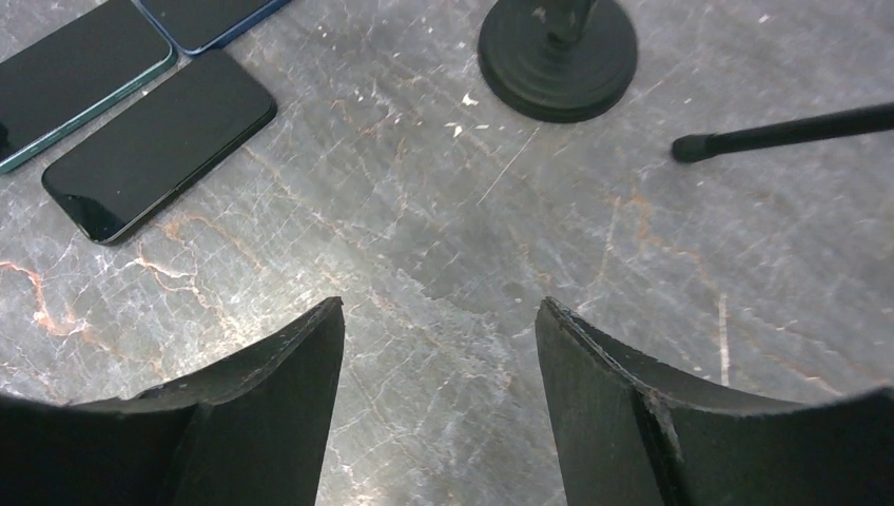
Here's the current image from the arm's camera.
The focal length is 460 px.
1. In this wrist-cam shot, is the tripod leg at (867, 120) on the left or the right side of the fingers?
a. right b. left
a.
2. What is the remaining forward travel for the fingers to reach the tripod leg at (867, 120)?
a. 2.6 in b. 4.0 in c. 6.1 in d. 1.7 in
b.
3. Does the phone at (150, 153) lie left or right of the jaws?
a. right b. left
b.
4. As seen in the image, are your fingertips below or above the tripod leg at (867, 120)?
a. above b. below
b.
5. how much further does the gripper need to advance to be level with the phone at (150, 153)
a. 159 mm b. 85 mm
a.
